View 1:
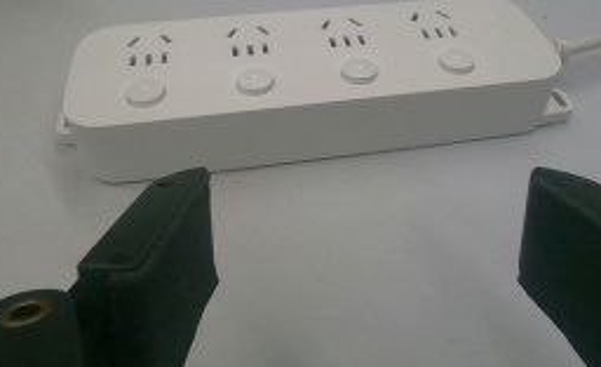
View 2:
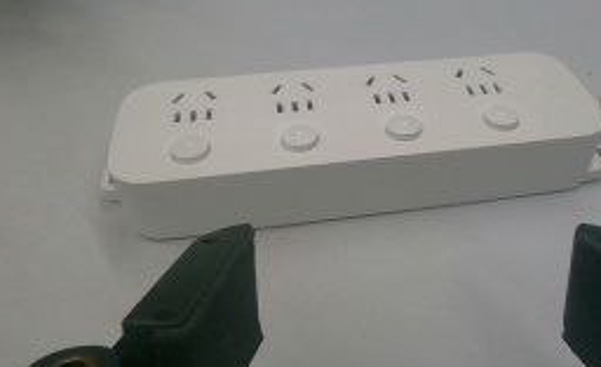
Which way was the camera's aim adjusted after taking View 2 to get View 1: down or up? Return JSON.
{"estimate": "down"}
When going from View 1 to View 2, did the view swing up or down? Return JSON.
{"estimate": "up"}
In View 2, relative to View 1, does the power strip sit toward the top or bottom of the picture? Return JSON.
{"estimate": "bottom"}
